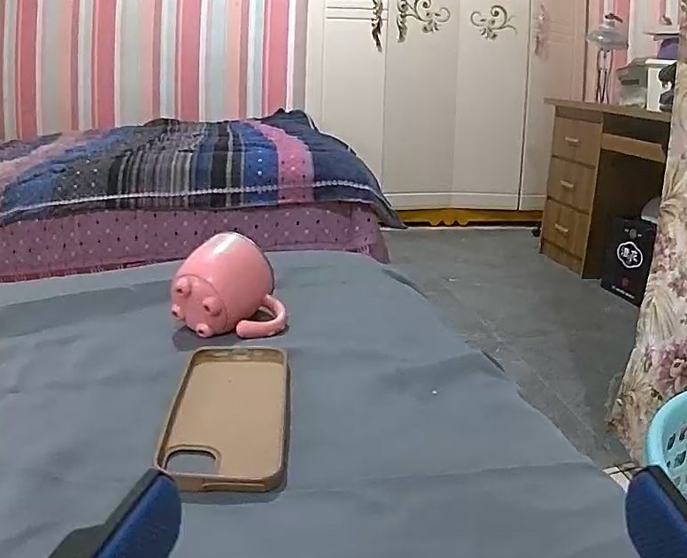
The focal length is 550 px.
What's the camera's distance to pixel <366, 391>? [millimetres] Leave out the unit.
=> 371
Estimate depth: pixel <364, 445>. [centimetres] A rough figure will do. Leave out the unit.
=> 32
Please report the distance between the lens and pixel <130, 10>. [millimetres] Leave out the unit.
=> 2796
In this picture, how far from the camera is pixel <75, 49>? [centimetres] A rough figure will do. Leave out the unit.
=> 280
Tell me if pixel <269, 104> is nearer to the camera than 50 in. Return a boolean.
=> False
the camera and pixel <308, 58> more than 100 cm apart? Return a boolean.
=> True
